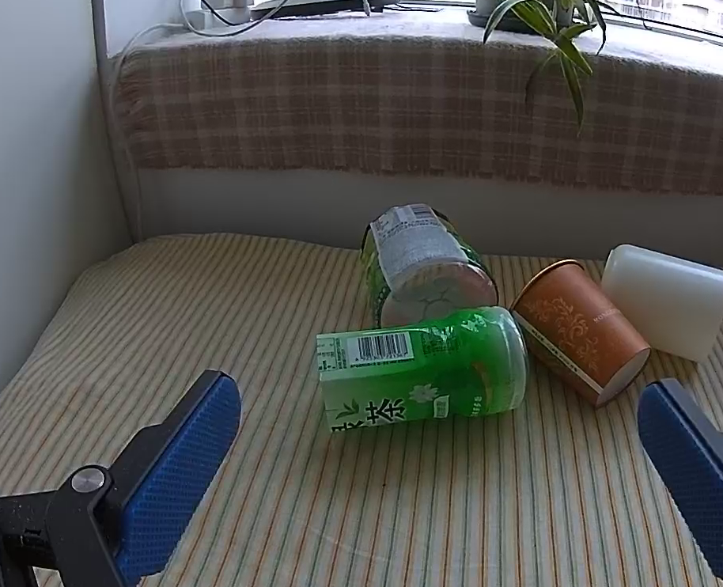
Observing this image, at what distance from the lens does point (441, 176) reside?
0.45m

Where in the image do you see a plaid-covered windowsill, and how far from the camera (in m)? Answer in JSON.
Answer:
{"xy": [497, 114], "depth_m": 0.408}

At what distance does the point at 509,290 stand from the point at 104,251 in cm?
43.1

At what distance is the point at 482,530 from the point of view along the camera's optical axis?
0.23m

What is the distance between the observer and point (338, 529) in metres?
0.23

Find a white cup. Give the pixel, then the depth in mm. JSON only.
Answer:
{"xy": [667, 300], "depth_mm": 289}

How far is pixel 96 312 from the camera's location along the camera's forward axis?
382mm

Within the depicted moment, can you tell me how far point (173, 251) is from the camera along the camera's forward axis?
46.2 cm

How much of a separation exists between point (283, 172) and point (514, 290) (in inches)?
9.93

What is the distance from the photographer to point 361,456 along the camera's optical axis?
0.27 m

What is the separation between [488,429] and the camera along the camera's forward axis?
282 mm

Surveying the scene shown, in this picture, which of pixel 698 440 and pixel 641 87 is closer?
pixel 698 440

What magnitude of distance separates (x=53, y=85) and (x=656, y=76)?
571 millimetres

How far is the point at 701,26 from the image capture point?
89.0 cm

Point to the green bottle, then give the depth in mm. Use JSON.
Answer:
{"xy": [425, 379], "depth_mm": 258}

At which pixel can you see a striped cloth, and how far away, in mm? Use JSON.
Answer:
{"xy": [433, 533], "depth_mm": 229}

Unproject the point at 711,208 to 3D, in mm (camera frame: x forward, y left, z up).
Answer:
(416, -369, 84)

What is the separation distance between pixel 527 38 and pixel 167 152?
15.13 inches

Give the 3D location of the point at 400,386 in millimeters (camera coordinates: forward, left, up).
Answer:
(259, -20, -50)

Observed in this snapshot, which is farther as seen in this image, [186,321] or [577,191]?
[577,191]

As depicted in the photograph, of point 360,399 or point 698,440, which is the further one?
point 360,399

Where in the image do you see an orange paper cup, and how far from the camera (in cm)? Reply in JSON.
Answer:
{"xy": [580, 331], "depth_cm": 27.4}
